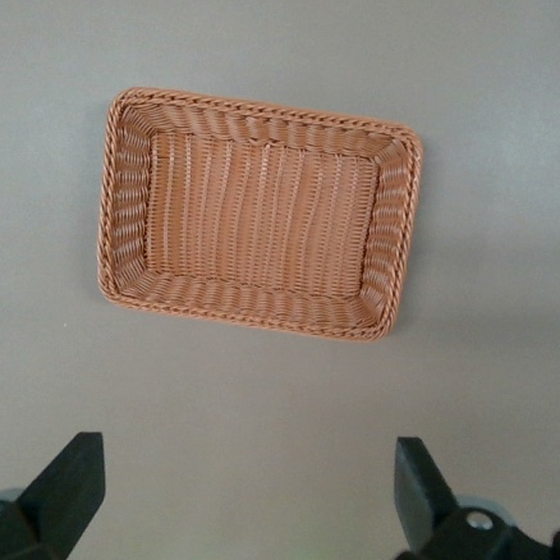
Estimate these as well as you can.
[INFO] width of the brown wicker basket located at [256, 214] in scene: 0.244 m
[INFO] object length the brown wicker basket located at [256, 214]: 0.343 m
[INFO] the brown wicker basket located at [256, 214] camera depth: 0.605 m
